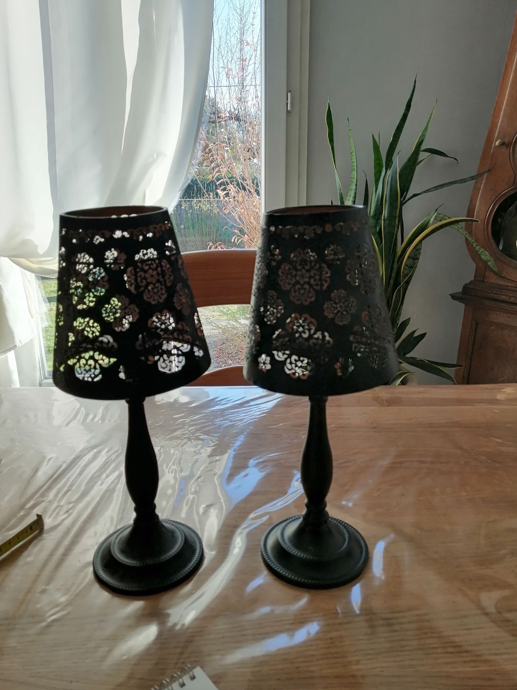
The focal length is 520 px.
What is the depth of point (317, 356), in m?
0.39
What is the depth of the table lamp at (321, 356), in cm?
45.5
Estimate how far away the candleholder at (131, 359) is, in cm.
45.1
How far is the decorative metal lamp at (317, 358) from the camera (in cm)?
45.5
